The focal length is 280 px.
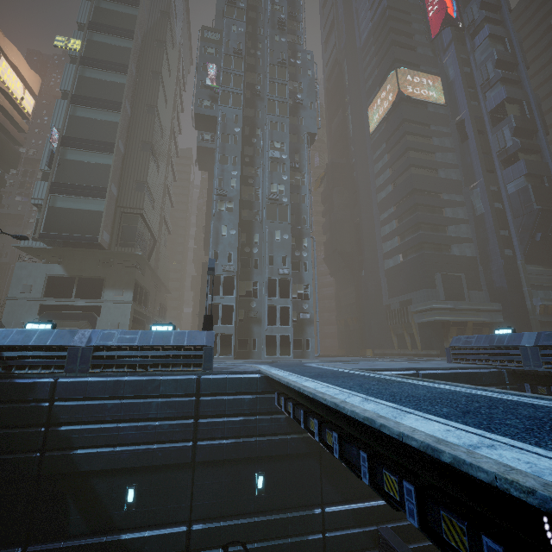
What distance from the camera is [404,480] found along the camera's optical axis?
430 centimetres

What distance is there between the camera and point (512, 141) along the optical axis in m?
37.6

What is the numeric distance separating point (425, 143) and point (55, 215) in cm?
4953

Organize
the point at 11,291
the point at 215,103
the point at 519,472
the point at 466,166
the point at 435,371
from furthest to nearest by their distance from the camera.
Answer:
the point at 466,166, the point at 215,103, the point at 11,291, the point at 435,371, the point at 519,472

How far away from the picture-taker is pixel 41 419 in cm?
1143

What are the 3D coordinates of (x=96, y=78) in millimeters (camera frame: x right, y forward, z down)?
(-22540, 34594, -24702)

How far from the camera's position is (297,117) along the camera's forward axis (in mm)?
38250

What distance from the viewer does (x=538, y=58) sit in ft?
176

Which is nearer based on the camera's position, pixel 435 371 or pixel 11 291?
pixel 435 371

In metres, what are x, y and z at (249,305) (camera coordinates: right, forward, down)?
(-2.88, 30.25, 3.26)

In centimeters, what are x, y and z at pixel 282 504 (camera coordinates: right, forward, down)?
(30, 1272, 1055)

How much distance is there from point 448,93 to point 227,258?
46473mm

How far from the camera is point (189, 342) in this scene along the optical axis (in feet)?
45.8

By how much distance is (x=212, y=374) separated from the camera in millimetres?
13656

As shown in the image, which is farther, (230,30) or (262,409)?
(230,30)

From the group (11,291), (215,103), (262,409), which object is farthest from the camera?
(215,103)

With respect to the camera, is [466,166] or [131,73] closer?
[131,73]

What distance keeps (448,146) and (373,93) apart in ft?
59.7

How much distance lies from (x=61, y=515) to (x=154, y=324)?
27.0ft

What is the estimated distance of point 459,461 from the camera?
2744 millimetres

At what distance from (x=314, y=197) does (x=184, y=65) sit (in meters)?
42.5

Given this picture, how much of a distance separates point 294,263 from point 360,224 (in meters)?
20.1

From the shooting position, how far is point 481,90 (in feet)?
139
